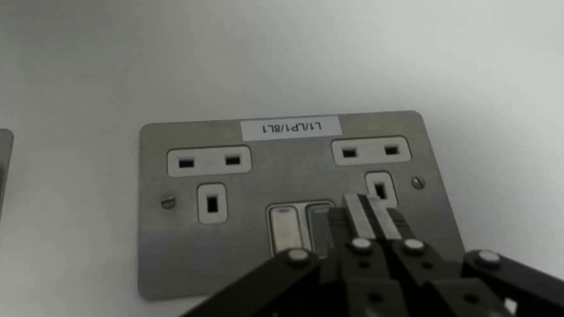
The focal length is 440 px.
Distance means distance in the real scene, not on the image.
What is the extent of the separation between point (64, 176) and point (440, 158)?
184mm

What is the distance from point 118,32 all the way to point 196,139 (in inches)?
3.25

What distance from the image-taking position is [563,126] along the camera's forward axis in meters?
0.245

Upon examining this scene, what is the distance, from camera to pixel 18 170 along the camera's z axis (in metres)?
0.202

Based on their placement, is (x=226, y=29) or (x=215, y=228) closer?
(x=215, y=228)

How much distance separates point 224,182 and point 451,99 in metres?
0.134

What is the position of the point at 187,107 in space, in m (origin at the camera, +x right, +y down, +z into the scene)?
(-0.049, -0.026, 0.227)

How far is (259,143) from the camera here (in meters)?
0.221

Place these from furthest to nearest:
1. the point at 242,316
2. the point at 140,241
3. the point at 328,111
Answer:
the point at 328,111 → the point at 140,241 → the point at 242,316

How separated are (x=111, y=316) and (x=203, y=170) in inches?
2.94

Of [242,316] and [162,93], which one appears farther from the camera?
[162,93]

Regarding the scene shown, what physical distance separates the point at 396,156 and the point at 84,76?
16.6cm

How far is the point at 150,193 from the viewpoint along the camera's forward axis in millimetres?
202

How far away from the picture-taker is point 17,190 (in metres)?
0.197

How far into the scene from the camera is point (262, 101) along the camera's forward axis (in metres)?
0.233

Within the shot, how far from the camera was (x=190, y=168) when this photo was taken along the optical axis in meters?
0.211

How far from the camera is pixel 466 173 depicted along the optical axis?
0.224 m

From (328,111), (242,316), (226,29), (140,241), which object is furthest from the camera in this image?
(226,29)

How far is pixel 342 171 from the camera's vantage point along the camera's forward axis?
0.218 metres

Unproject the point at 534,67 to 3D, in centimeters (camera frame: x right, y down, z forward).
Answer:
(14.8, -5.3, 26.4)

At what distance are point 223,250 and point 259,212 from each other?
24mm

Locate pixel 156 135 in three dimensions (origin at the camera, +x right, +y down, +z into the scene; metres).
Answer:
(-0.062, -0.011, 0.217)
